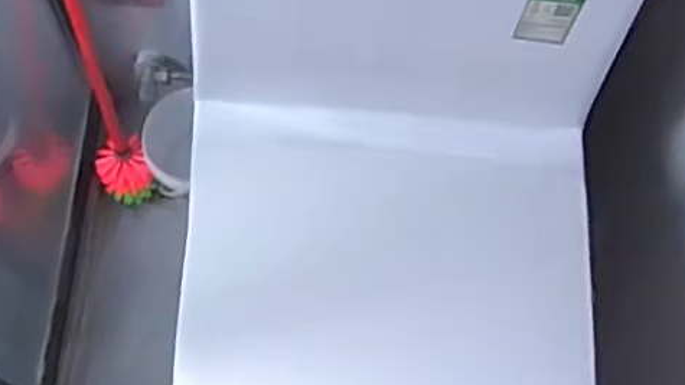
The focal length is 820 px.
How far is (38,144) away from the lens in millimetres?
1103

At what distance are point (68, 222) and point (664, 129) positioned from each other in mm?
738

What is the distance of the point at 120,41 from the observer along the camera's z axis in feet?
3.665

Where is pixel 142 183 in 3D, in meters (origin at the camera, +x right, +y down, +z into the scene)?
(-0.287, -0.012, 1.146)

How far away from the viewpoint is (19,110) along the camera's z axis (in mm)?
1077

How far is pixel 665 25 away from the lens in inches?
35.77

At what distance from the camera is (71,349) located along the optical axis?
3.674 feet

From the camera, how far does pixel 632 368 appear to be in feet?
3.197

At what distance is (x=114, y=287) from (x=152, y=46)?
0.347m

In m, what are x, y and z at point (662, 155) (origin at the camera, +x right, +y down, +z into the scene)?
(0.335, -0.044, 0.929)

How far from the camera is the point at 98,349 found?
112.3 centimetres

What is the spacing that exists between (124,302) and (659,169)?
0.698 metres

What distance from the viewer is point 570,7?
0.713m

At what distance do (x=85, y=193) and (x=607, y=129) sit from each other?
0.693m

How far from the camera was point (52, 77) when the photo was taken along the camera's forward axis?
3.508 feet

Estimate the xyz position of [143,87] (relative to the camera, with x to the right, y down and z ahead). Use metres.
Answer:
(-0.283, -0.148, 1.128)
